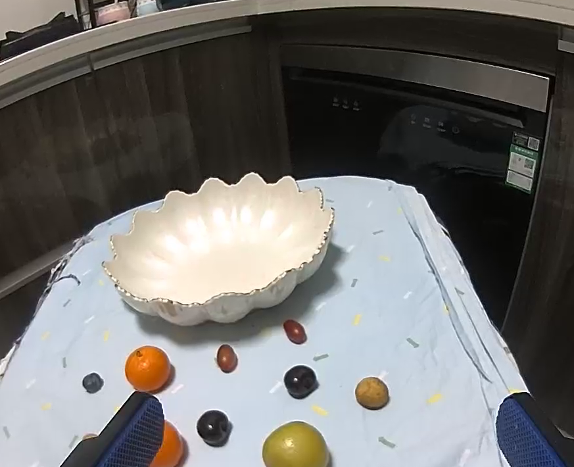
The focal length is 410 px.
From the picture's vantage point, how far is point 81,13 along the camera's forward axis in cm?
99.8

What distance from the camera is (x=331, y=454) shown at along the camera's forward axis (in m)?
0.279

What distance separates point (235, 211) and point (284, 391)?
0.311 meters

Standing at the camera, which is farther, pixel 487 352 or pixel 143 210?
pixel 143 210

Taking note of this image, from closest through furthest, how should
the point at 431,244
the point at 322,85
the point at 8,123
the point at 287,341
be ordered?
the point at 287,341 < the point at 431,244 < the point at 8,123 < the point at 322,85

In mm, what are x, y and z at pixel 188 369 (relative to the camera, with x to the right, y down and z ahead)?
(-102, 135, 382)

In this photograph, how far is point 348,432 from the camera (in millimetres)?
295

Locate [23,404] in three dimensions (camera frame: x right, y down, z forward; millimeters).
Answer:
(-300, 177, 349)

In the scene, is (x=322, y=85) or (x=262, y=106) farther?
(x=262, y=106)

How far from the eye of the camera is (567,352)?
53.6cm

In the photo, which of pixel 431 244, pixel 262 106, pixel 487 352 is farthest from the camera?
pixel 262 106

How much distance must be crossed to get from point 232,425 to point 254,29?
0.809 metres

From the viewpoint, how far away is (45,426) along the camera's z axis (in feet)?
1.066

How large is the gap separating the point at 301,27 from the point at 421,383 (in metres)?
0.707

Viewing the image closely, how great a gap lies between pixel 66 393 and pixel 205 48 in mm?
699

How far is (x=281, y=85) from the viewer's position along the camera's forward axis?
888 mm

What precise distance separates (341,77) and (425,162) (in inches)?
9.16

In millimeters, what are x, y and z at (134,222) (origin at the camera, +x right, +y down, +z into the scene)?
(-214, -18, 538)

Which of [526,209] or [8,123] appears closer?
[526,209]

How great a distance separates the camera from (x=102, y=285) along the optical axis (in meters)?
0.524

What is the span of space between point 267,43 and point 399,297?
0.691m

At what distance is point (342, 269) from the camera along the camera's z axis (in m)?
0.486

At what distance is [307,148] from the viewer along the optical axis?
3.006 feet
